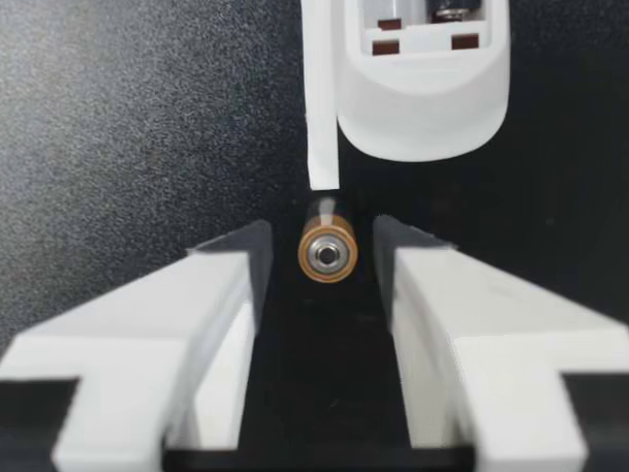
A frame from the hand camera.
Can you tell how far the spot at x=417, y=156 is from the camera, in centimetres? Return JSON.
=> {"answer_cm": 18.5}
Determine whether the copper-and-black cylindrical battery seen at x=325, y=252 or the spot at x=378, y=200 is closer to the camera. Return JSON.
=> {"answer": "copper-and-black cylindrical battery seen at x=325, y=252"}
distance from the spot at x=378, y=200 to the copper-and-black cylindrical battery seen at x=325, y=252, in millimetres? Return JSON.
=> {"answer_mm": 46}
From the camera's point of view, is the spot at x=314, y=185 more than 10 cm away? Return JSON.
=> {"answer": true}
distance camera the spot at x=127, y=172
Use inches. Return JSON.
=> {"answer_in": 7.8}
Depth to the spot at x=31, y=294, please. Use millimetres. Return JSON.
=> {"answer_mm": 205}
